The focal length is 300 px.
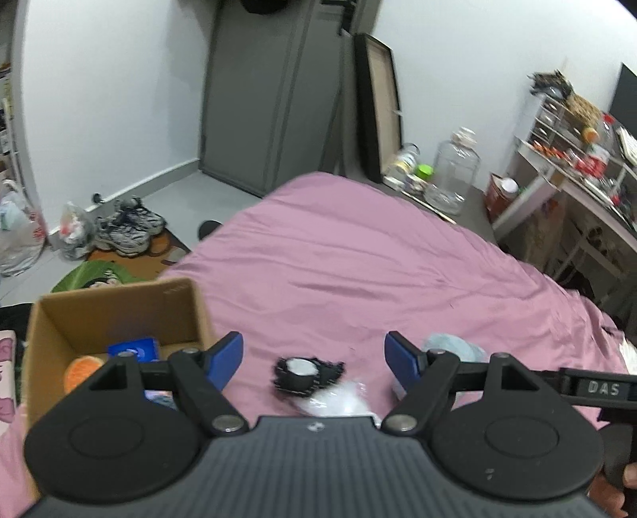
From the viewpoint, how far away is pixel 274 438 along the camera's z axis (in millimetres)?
55

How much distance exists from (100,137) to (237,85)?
2.146 feet

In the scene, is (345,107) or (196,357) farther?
(345,107)

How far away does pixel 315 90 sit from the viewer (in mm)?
1025

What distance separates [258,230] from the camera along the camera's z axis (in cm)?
43.7

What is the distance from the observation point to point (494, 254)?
52.2cm

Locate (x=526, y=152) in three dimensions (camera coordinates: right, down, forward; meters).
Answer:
(0.594, -0.320, 0.635)

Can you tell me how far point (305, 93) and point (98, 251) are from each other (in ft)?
3.32

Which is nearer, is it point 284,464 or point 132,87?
point 284,464

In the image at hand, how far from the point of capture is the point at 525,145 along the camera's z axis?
2.109 feet

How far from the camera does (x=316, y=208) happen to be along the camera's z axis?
0.51m

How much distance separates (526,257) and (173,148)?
1.57 meters

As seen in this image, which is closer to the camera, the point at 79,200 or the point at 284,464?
the point at 284,464

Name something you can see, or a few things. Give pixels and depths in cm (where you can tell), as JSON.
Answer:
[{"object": "blue packet", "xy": [133, 349]}, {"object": "pink bedspread", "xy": [358, 255], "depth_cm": 44.1}, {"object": "orange round toy", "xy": [81, 370], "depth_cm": 19.1}, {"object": "small white bag", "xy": [339, 403], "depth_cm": 24.5}, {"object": "cardboard box", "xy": [119, 307], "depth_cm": 20.9}]

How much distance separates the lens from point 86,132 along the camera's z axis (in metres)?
0.78

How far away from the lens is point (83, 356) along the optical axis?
0.22 m

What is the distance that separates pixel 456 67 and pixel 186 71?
1.13 m

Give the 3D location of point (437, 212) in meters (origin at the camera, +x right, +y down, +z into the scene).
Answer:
(0.292, -0.130, 0.660)
